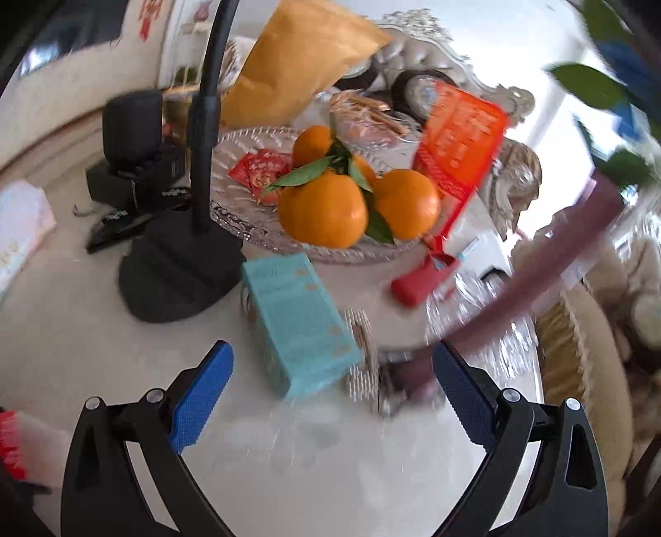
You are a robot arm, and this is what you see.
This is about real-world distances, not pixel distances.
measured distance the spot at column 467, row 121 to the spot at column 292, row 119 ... 0.341 m
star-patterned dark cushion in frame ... no
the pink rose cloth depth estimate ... not in frame
